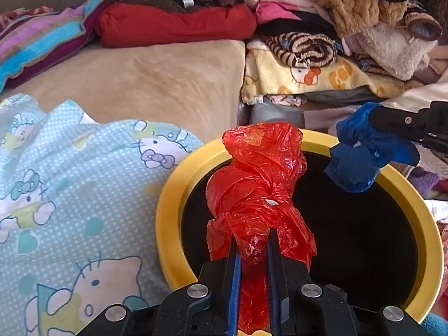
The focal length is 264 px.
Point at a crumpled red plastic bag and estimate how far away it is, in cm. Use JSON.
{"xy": [257, 193], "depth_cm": 14.0}
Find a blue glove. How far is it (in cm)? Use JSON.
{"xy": [364, 161], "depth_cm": 19.3}
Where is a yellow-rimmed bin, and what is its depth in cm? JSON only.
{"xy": [433, 244], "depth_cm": 20.3}
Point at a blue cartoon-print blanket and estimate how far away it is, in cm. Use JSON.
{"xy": [71, 180], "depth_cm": 24.9}
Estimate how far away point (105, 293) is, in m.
0.175
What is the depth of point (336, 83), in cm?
78.5
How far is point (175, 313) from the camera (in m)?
0.067
